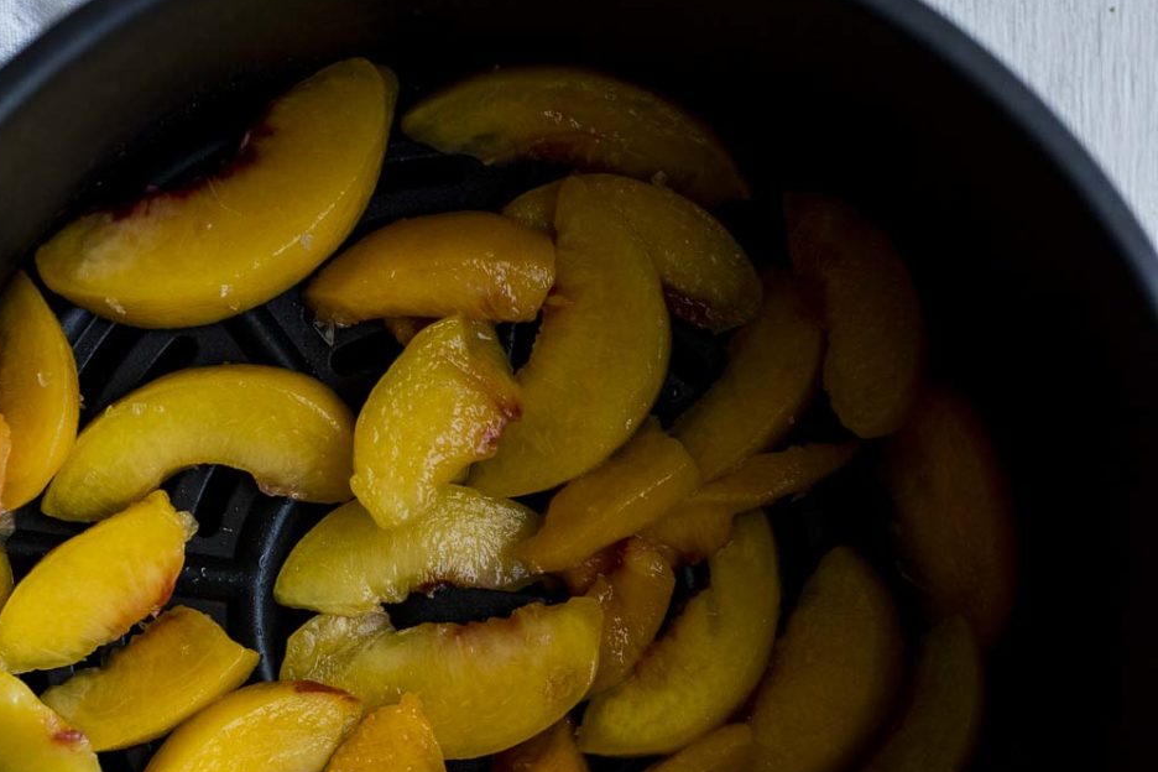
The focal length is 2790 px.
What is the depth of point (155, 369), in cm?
51.8
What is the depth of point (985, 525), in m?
0.505
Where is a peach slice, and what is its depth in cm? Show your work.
Location: (238, 214)
Edge pixels: (85, 306), (392, 100)
Apparent span = sqrt((392 - 85)**2 + (306 - 100)**2) = 370 px
True span ~ 6.6 cm
Depth = focal length * true span / apparent span = 2790 * 6.6 / 370 = 49.8 cm
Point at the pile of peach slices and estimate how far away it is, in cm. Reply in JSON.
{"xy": [507, 682], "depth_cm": 50.7}
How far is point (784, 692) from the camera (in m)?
0.511
